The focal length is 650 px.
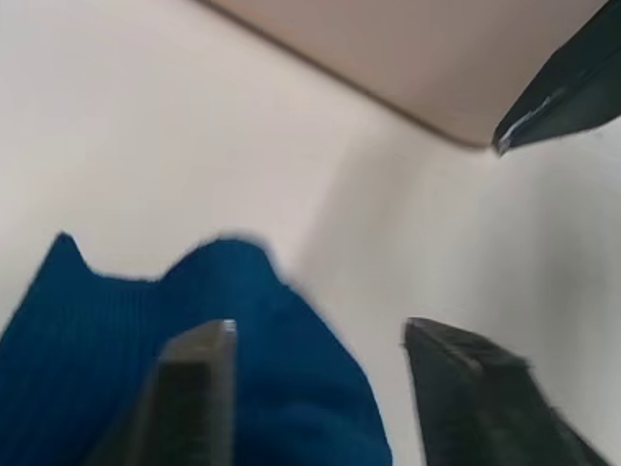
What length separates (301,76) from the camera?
280 mm

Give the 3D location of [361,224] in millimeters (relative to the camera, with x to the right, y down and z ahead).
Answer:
(17, -3, 231)

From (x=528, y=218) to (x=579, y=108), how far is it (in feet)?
0.440

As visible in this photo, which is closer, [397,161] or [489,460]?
[489,460]

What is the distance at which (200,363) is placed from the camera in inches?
2.96

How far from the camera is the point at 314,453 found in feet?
0.376

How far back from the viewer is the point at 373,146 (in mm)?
266

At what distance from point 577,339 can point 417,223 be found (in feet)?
0.232

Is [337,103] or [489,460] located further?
[337,103]

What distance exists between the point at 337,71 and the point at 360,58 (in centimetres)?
1.3

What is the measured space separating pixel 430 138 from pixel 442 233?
0.058 m

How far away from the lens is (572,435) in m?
0.068

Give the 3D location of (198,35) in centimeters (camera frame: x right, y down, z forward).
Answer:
(-4.7, -8.1, 26.9)

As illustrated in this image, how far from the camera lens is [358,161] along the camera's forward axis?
0.840 feet

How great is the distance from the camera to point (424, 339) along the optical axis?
9.4 cm

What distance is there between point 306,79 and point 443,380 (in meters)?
0.216

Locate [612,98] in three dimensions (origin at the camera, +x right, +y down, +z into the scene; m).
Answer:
(0.067, -0.029, 0.151)

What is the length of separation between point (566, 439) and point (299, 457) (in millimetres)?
57

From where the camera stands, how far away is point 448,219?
25.3cm

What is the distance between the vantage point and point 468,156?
0.289 m
